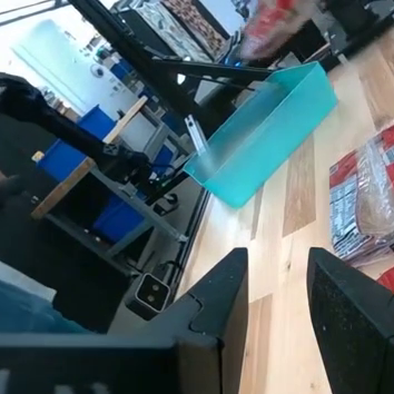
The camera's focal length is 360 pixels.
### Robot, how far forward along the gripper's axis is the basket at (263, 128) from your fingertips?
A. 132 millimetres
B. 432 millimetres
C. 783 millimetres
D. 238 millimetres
B.

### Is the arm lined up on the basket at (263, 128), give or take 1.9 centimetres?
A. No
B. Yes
A.

